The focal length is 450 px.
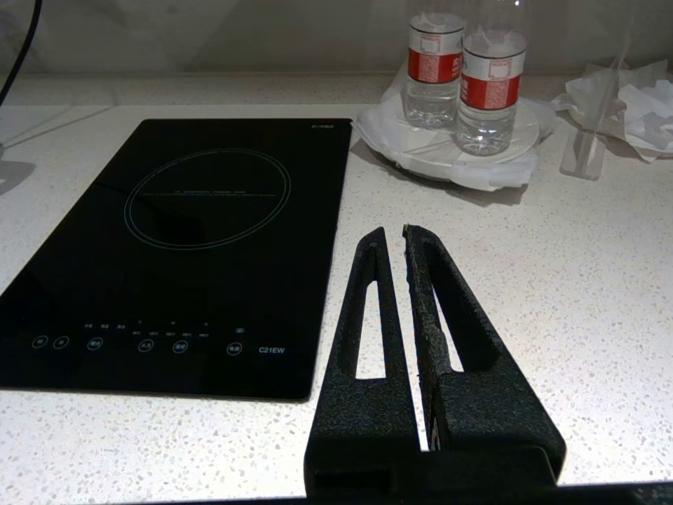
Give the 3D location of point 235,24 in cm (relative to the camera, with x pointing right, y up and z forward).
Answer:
(-14.0, 31.7, 63.6)

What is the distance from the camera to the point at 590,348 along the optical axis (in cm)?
36.2

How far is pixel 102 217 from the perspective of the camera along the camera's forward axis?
52.3 cm

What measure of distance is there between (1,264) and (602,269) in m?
0.609

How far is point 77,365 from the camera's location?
386 mm

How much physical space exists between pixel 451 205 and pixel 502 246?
80 millimetres

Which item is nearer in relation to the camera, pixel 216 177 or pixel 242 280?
pixel 242 280

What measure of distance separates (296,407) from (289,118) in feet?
1.433

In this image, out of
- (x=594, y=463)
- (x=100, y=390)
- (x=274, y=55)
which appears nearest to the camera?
(x=594, y=463)

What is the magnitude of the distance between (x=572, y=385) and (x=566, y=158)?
31.3 cm

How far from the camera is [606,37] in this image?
59.1 centimetres

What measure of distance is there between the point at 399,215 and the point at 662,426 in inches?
11.74

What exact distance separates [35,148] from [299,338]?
20.39 inches

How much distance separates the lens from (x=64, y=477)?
1.070 ft

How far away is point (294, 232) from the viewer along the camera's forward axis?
480mm

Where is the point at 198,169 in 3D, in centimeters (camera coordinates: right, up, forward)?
(-17.2, 10.4, 57.7)

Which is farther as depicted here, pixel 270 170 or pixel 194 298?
pixel 270 170

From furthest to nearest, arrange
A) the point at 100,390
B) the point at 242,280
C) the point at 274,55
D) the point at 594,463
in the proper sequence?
the point at 274,55 > the point at 242,280 > the point at 100,390 > the point at 594,463

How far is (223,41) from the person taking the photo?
0.658 meters

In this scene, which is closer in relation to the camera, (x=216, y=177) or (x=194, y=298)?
(x=194, y=298)

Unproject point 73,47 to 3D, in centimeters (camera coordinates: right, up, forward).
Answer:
(-38.8, 30.4, 69.0)

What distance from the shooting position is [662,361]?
34.8 cm

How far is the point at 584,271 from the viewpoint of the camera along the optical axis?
42.0 cm
